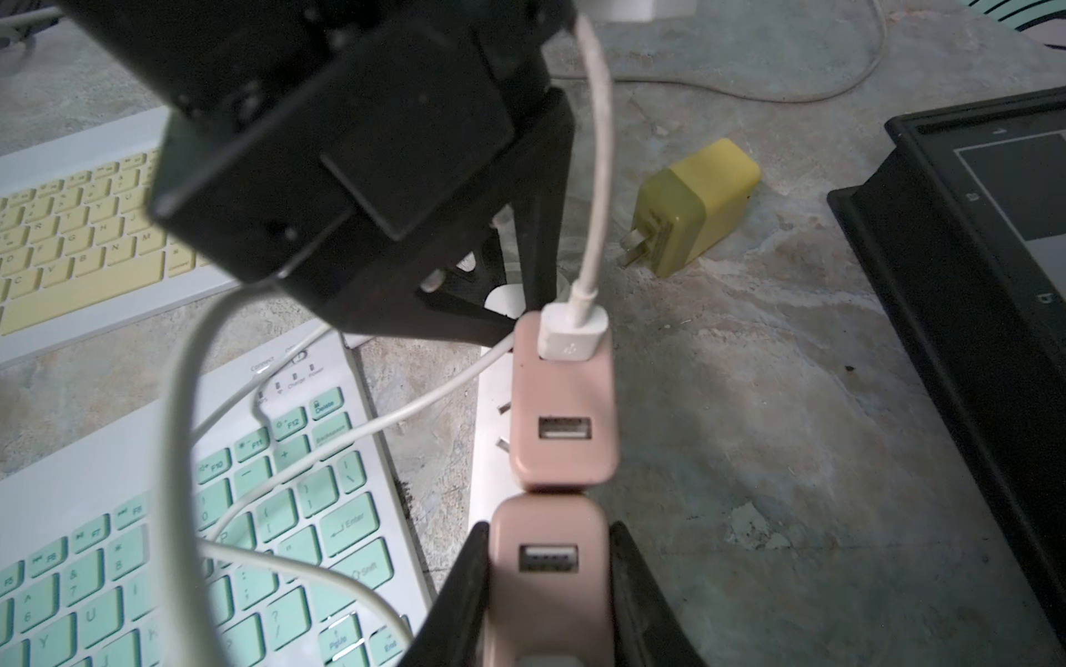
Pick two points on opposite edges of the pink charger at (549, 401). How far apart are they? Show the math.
Actual size ≈ 2.4 cm
Opposite edges: (512, 401), (614, 401)
Apparent size = 614 - 512 = 102 px
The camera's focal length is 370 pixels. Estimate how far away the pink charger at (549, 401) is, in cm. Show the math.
Depth = focal length · actual size / apparent size = 370 · 2.4 / 102 = 8.7 cm
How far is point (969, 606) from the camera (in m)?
0.125
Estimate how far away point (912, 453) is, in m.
0.142
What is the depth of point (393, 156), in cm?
5.5
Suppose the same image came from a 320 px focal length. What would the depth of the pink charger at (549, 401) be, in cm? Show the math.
Depth = focal length · actual size / apparent size = 320 · 2.4 / 102 = 7.5 cm
